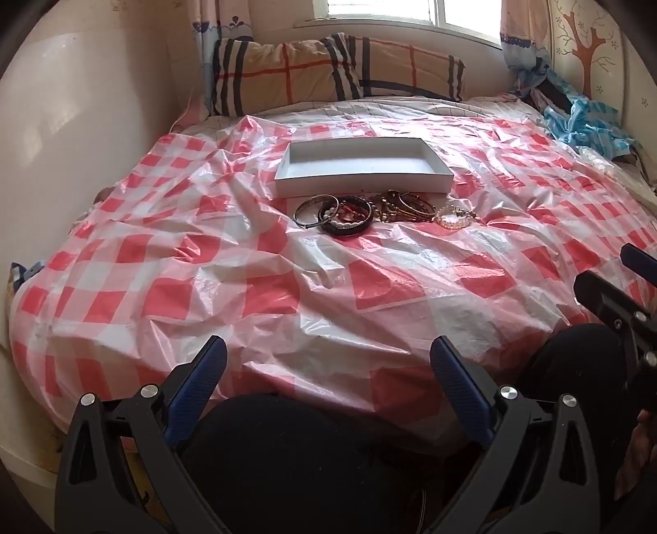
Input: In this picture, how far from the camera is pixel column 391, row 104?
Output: 814 millimetres
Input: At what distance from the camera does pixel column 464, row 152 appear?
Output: 441 millimetres
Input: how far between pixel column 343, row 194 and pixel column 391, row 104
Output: 709 millimetres
